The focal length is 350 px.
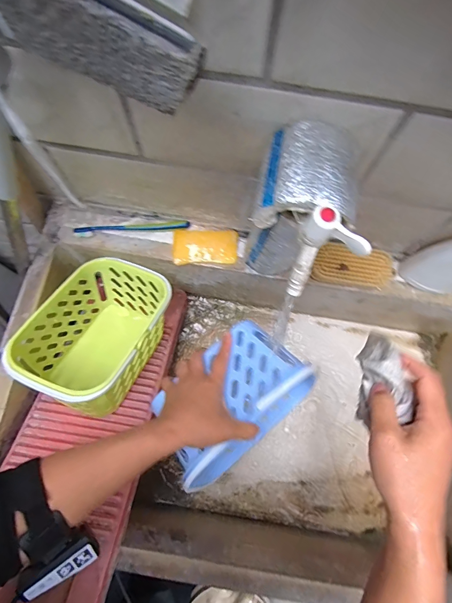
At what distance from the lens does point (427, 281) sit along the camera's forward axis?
54.4 centimetres

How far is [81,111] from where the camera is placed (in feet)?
1.218

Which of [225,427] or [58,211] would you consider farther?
[58,211]

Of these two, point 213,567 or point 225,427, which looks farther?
point 213,567

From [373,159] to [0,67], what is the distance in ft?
1.154

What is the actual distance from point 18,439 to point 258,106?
0.551m

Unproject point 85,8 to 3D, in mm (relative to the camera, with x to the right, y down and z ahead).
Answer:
(-72, -150, 178)

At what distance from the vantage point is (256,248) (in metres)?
0.492

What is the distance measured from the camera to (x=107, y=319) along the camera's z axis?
25.61 inches

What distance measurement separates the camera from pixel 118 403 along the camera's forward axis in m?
0.545

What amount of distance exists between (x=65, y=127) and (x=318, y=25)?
29.9 centimetres

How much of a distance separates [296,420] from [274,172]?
0.520m

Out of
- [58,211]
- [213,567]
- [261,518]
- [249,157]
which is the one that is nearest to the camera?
[249,157]

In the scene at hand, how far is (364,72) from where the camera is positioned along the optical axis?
27.2 cm

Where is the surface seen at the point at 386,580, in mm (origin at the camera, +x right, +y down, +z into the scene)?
(122, 213, 265)

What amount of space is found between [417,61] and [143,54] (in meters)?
0.205

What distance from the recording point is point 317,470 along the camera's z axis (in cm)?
67.1

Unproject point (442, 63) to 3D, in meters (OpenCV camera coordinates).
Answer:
(0.164, -0.179, 0.262)

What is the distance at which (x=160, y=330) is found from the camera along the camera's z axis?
23.52 inches

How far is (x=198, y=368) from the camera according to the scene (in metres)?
0.457

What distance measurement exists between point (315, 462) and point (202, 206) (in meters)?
0.524

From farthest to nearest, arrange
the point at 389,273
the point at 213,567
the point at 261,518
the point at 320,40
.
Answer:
1. the point at 261,518
2. the point at 389,273
3. the point at 213,567
4. the point at 320,40

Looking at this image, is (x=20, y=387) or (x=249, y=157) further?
(x=20, y=387)
